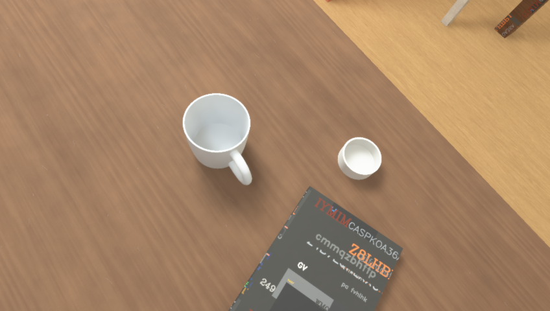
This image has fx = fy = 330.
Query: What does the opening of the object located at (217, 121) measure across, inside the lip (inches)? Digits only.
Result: 3
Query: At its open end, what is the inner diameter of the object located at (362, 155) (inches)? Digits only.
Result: 2
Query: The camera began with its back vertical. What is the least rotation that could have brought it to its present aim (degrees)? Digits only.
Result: 66
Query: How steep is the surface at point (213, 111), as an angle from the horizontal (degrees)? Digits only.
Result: 85
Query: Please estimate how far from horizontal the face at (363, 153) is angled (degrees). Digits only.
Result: 0
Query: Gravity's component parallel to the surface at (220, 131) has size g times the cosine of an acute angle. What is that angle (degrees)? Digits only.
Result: 90
